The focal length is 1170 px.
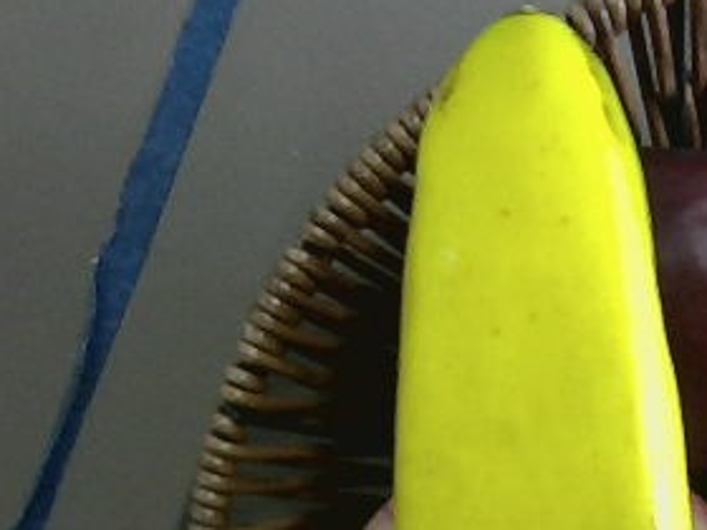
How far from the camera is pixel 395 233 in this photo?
0.217m

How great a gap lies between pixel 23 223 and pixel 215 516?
89 millimetres

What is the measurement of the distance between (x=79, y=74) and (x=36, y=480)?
0.296ft

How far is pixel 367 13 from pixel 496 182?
0.114 meters

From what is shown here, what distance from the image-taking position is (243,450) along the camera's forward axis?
21.5 cm

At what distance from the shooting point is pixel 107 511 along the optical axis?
0.261 metres

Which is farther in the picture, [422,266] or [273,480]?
[273,480]

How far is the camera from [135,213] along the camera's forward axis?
262 mm

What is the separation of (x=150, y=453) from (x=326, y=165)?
2.93 inches

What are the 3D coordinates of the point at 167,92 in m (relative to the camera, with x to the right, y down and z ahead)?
(-0.040, -0.038, 0.262)

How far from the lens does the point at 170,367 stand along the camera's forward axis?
0.260m

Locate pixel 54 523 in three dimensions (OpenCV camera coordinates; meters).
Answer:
(-0.066, 0.058, 0.262)

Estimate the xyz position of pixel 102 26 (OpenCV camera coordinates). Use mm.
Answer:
(-55, -52, 265)

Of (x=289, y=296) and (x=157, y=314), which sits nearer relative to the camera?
(x=289, y=296)

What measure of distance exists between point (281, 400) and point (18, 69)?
103mm

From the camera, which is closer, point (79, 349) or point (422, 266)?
point (422, 266)

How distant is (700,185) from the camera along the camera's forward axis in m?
0.191

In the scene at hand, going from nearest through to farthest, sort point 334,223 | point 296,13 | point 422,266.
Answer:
point 422,266, point 334,223, point 296,13

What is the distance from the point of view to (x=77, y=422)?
262 mm

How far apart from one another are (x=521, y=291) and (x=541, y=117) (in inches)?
0.99

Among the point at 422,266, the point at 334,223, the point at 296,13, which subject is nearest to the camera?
the point at 422,266

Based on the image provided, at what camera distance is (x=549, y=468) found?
0.141m

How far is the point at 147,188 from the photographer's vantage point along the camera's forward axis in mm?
262
